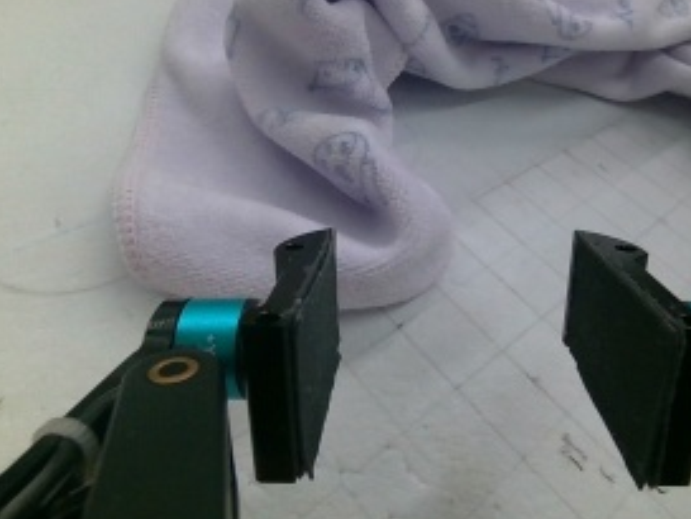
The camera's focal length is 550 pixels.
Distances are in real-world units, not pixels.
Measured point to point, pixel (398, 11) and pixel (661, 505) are 6.5 in apart.
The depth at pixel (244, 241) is 5.4 in.
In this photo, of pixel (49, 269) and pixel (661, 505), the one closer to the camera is pixel (661, 505).
